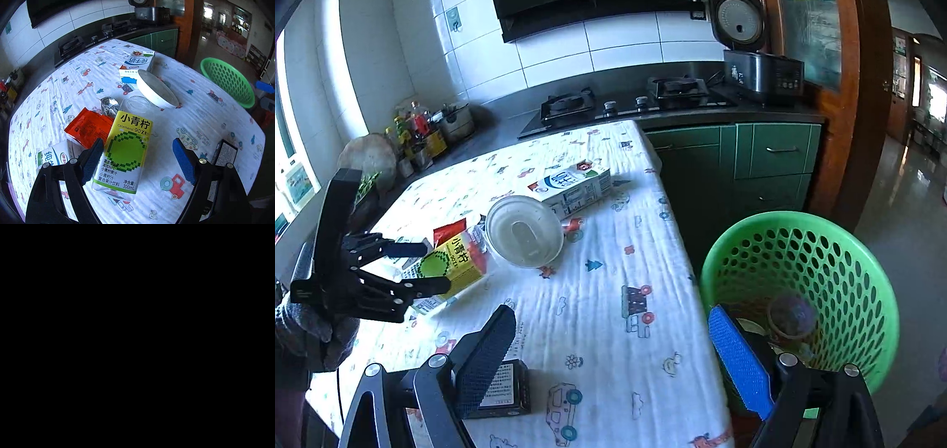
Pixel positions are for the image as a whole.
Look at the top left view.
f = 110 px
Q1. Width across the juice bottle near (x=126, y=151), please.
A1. 49 millimetres

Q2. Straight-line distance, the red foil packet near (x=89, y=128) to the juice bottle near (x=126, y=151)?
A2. 85 millimetres

